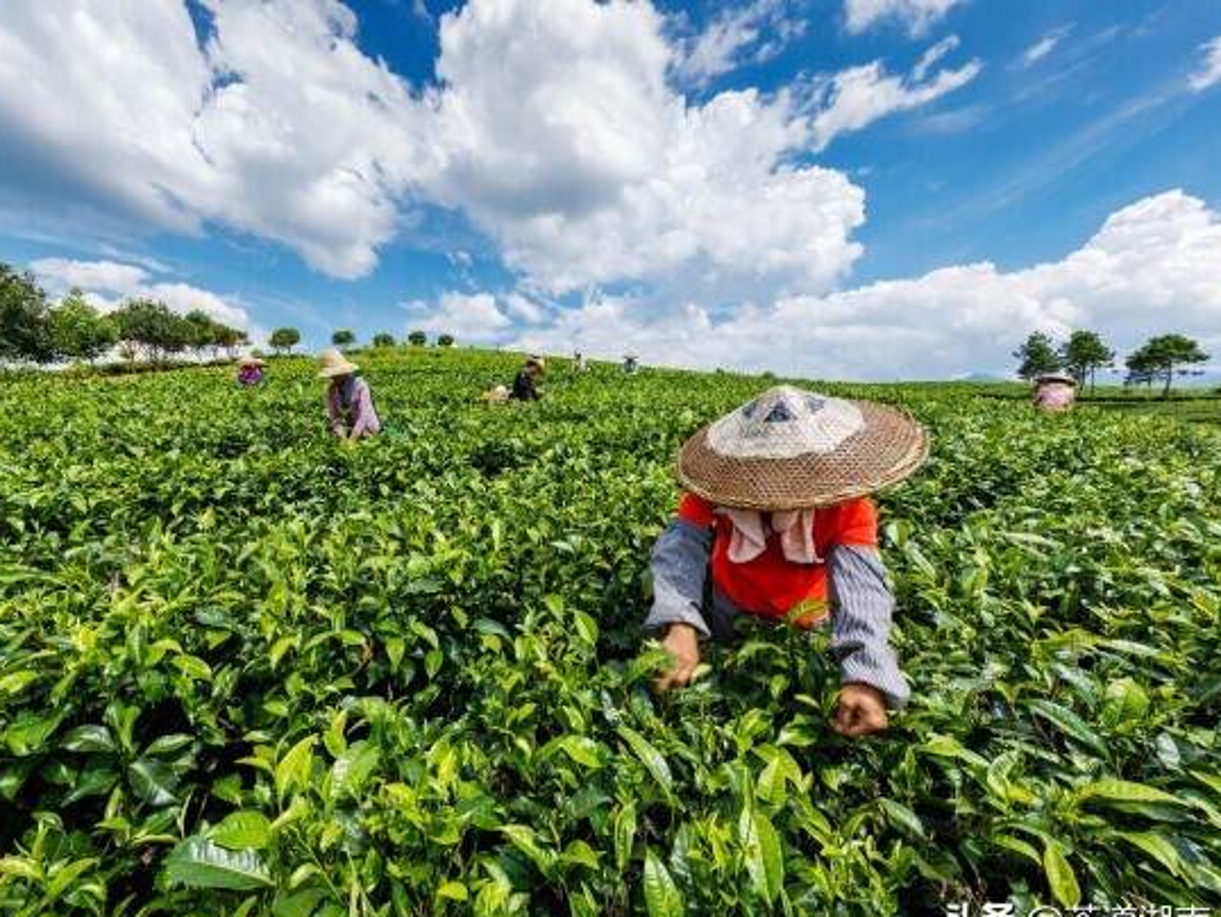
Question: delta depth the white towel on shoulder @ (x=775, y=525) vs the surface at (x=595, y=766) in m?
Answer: 0.48

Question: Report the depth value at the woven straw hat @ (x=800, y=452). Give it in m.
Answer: 1.32

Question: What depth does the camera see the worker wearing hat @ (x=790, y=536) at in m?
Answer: 1.42

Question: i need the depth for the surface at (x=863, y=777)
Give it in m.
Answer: 1.04

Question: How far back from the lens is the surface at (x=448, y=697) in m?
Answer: 1.38

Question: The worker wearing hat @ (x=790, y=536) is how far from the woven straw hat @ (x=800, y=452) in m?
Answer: 0.19

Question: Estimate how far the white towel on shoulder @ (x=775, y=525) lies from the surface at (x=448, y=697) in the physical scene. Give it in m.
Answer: 0.71

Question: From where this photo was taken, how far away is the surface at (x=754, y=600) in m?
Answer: 1.55

